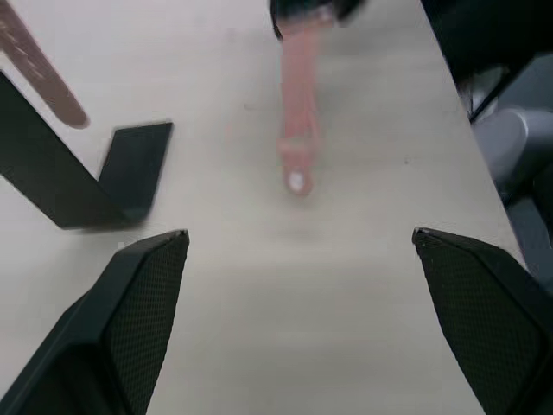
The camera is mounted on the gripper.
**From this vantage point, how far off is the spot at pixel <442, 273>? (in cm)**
8.8cm

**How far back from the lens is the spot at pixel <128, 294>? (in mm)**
63mm

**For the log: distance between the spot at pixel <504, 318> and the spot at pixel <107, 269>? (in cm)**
7.8cm

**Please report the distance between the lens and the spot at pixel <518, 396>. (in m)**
0.061m

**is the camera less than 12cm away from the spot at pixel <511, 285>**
Yes

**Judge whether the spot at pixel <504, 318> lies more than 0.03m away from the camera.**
Yes

